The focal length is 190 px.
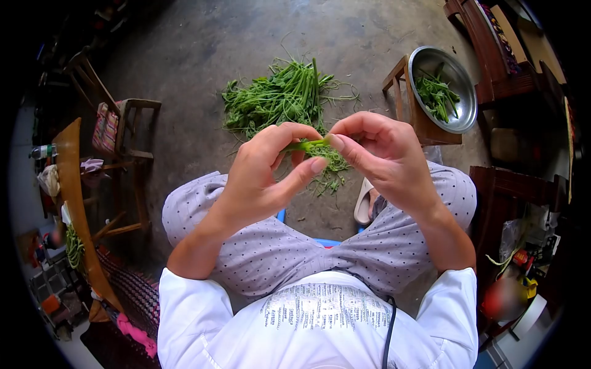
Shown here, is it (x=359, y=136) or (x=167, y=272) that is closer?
(x=359, y=136)

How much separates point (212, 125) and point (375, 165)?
0.833 meters

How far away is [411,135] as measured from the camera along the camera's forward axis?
0.457 ft

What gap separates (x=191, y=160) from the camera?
83.1 centimetres

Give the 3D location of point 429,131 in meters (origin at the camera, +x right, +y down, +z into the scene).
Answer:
(0.377, -0.153, 0.433)

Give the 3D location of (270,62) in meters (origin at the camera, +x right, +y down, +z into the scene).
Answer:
(-0.123, -0.539, 0.702)

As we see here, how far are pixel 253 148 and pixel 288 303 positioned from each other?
223 millimetres

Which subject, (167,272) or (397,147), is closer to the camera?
(397,147)

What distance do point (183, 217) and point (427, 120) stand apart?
63.6 cm

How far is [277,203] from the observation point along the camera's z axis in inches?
7.11

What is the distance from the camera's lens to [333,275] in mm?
378

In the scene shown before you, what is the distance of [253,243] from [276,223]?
10.4cm

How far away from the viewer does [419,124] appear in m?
0.434

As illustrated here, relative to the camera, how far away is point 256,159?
0.168 m

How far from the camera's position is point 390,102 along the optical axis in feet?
2.266

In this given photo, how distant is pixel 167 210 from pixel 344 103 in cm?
71.5

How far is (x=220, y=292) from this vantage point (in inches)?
10.10

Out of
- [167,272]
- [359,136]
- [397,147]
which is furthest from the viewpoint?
[167,272]

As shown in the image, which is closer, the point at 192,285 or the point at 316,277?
the point at 192,285

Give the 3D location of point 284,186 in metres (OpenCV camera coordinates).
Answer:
(-0.013, 0.001, 0.180)

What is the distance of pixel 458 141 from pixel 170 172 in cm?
125.4

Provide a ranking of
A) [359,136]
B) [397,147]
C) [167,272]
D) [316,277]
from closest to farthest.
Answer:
[397,147] < [359,136] < [167,272] < [316,277]

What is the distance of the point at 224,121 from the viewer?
0.772m
